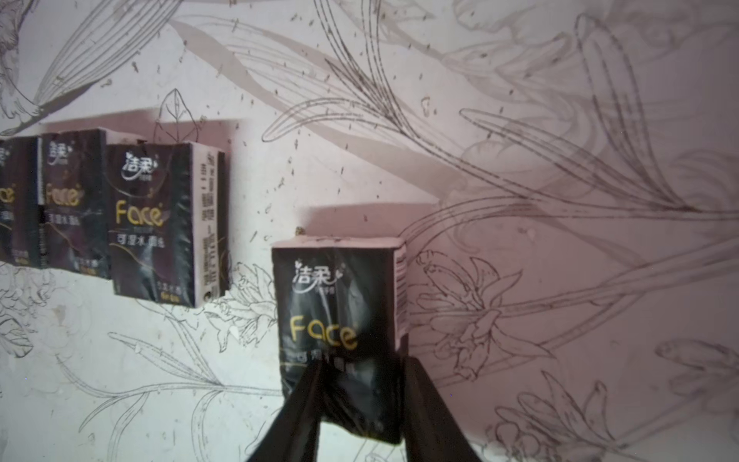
**Question:** The spot at (245, 47) and the spot at (446, 19): distance? Answer in m. No need to be exact. Answer in JSON.
**Answer:** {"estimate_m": 0.09}

**Question:** Who's farther from the camera here, the spot at (156, 44) or the spot at (446, 19)? Answer in JSON.
**Answer:** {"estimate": "spot at (156, 44)"}

**Question:** Which of these two is further from the camera: the spot at (517, 39), the spot at (245, 47)? Answer in JSON.
**Answer:** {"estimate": "spot at (245, 47)"}

**Question:** In this picture, how far from the camera is the spot at (387, 164)? Answer in m. No need to be exact. Answer in JSON.
**Answer:** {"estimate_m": 0.10}

**Question:** Find the depth of the spot at (155, 280). Answer in m. No need to be exact. Answer in JSON.
**Answer:** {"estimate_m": 0.11}

